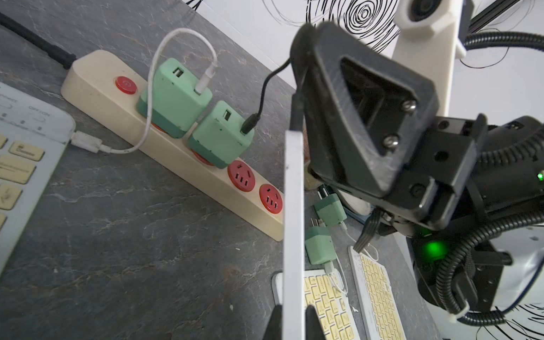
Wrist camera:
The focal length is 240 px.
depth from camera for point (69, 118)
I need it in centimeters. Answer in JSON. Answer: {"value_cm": 19.3}
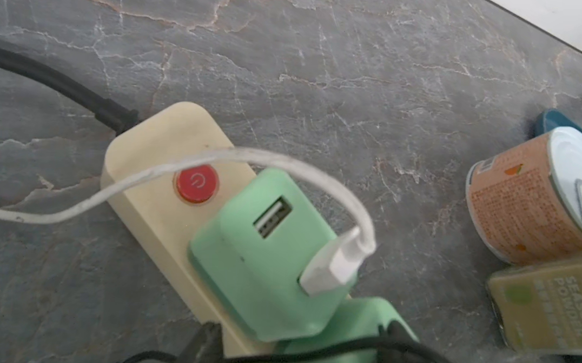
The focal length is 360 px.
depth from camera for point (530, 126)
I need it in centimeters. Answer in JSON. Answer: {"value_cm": 33.5}
